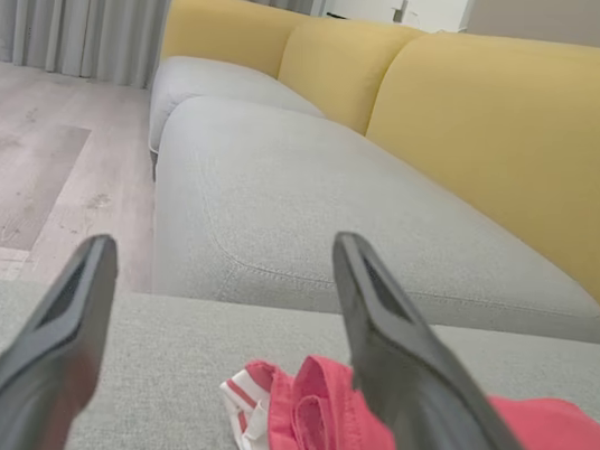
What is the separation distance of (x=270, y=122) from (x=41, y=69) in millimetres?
2656

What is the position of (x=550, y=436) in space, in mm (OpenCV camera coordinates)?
(119, 101, 281)

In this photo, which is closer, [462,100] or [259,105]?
[462,100]

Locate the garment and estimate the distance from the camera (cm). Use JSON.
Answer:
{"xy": [327, 441], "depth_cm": 23.5}

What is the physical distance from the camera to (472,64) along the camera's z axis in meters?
1.285

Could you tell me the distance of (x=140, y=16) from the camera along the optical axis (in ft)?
10.989

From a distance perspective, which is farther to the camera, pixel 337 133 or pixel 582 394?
pixel 337 133

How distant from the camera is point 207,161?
920 millimetres

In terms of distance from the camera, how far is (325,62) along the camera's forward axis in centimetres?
212.6

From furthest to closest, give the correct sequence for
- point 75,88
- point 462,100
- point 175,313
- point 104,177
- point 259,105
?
point 75,88 → point 104,177 → point 259,105 → point 462,100 → point 175,313

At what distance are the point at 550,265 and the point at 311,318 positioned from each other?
52.8cm

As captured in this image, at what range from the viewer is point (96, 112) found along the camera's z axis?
8.417ft

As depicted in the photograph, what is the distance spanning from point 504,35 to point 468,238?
1134mm

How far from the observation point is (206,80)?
6.337ft

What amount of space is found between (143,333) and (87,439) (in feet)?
0.359

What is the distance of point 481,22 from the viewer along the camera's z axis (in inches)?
71.71

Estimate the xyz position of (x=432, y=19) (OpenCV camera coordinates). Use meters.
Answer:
(0.486, -0.765, 2.089)

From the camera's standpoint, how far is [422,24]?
7.059ft
